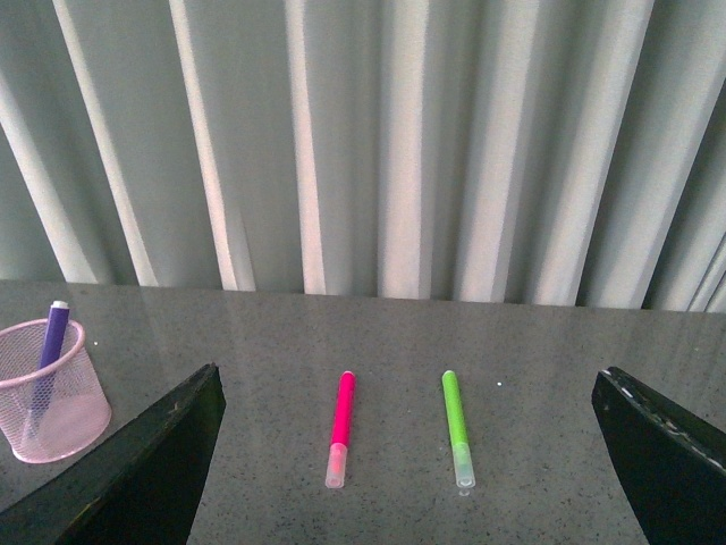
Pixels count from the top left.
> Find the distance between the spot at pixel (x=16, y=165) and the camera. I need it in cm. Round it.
62 cm.
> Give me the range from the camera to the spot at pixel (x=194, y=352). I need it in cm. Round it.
The camera is 54 cm from the spot at pixel (x=194, y=352).
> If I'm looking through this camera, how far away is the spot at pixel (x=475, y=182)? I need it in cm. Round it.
That's 57 cm.
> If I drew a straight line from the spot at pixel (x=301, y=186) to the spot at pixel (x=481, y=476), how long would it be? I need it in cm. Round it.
Close to 39 cm.
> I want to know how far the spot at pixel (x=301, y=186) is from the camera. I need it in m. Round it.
Around 0.58 m.
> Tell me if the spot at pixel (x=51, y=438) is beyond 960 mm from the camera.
no
